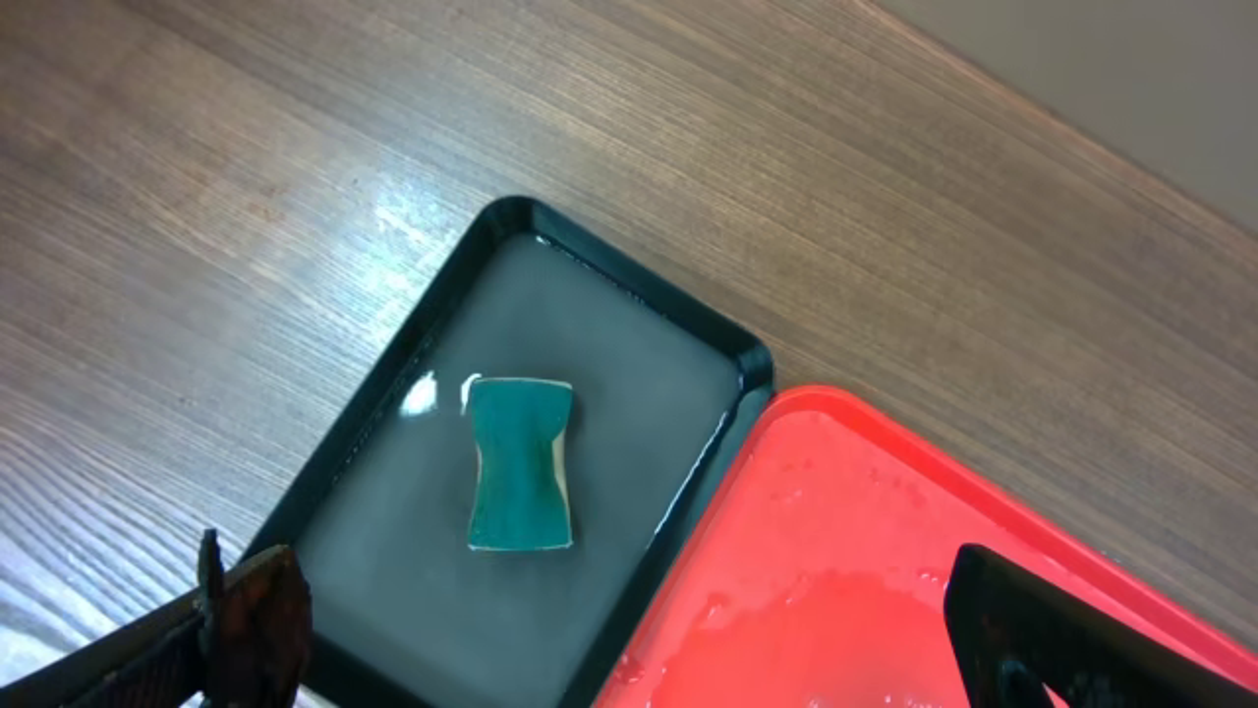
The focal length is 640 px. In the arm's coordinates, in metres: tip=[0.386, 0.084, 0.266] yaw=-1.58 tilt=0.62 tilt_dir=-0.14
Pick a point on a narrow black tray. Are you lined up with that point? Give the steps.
Narrow black tray: pixel (453, 626)
Where the gripper would land if lowered straight down: (583, 491)
Error right in the picture ≈ -0.070 m
Error up in the picture ≈ -0.073 m
Picture right, in the arm's axes = (cos(yaw), sin(yaw)) = (cos(-1.58), sin(-1.58)) = (-0.009, -1.000)
Picture up, in the arm's axes = (-sin(yaw), cos(yaw)) = (1.000, -0.009)
Move = error right * picture right + error up * picture up = -0.070 * (-0.009, -1.000) + (-0.073) * (1.000, -0.009) = (-0.072, 0.071) m
New position = tip + move = (0.386, 0.084) + (-0.072, 0.071) = (0.314, 0.155) m
Distance to move = sqrt((-0.072)^2 + 0.071^2) = 0.101 m
Lined up (within 0.02 m)? 0.101 >= 0.02, so no
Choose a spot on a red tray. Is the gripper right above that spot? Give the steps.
Red tray: pixel (793, 620)
Where the gripper would land if lowered straight down: (583, 491)
Error right in the picture ≈ 0.123 m
Error up in the picture ≈ -0.073 m
Picture right, in the arm's axes = (cos(yaw), sin(yaw)) = (cos(-1.58), sin(-1.58)) = (-0.009, -1.000)
Picture up, in the arm's axes = (-sin(yaw), cos(yaw)) = (1.000, -0.009)
Move = error right * picture right + error up * picture up = 0.123 * (-0.009, -1.000) + (-0.073) * (1.000, -0.009) = (-0.074, -0.122) m
New position = tip + move = (0.386, 0.084) + (-0.074, -0.122) = (0.312, -0.038) m
Distance to move = sqrt((-0.074)^2 + (-0.122)^2) = 0.143 m
Lined up (within 0.02 m)? 0.143 >= 0.02, so no
